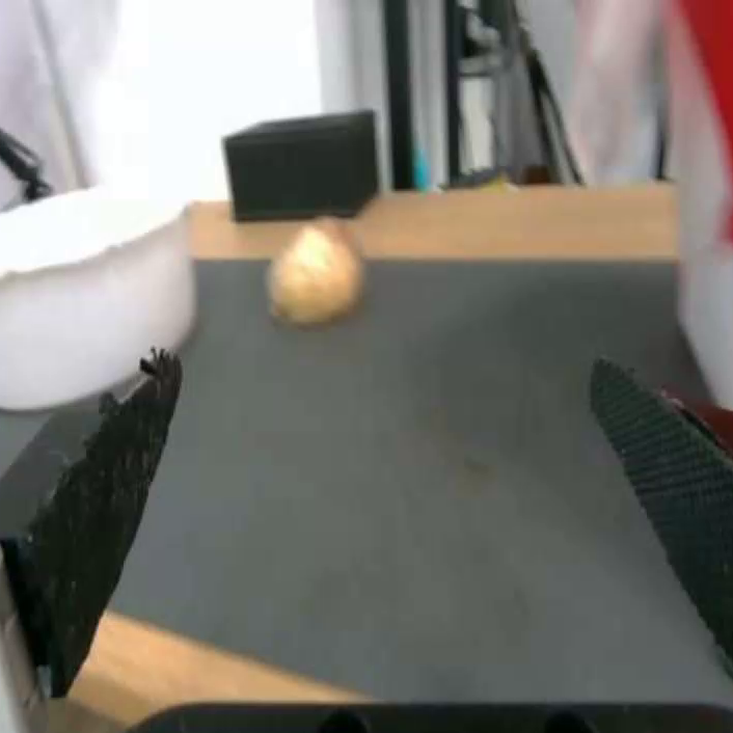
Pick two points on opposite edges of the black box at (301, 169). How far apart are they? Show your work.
Physical size ≈ 21.8 cm
Opposite edges: (228, 177), (376, 161)
Size in pixels = sqrt((376 - 228)^2 + (177 - 161)^2) = 149 px
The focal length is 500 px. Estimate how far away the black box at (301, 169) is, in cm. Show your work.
Distance from the camera = focal length * physical size / size in pixels = 500 * 21.8 / 149 = 73.2 cm
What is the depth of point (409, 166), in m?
0.923
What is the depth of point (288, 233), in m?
0.681
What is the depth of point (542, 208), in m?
0.617
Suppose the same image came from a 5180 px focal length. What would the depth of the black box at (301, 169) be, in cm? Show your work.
Distance from the camera = focal length * physical size / size in pixels = 5180 * 21.8 / 149 = 757.9 cm
